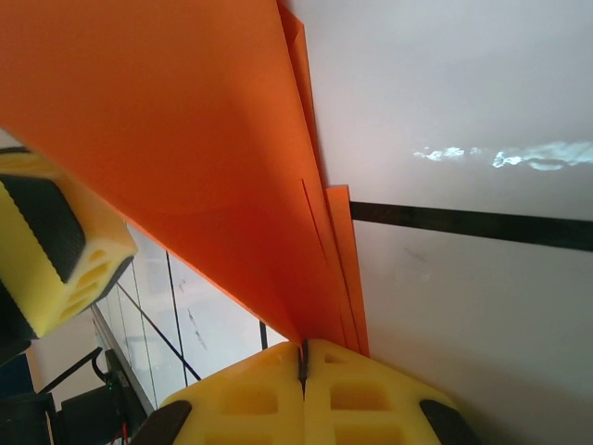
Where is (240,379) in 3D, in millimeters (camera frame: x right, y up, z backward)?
(-11, -30, -70)

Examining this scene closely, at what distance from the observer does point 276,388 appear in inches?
2.68

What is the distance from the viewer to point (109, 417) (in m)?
0.404

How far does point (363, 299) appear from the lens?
81mm

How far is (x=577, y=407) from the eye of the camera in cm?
5.0

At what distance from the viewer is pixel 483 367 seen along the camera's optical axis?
6.1 cm

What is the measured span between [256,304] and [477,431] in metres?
0.051

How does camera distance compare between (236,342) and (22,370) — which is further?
(22,370)

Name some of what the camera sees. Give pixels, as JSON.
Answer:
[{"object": "paper", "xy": [185, 138]}]

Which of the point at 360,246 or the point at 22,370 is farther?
the point at 22,370

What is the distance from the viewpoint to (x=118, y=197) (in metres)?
0.070

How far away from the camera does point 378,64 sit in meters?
0.067

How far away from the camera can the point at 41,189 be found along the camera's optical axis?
78 millimetres

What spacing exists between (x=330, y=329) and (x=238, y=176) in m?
0.042

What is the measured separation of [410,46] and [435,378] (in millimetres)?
60

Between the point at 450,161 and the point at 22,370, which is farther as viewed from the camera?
the point at 22,370

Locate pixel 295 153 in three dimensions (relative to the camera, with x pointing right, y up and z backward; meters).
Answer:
(0.000, 0.017, -0.085)

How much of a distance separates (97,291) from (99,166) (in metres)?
0.064
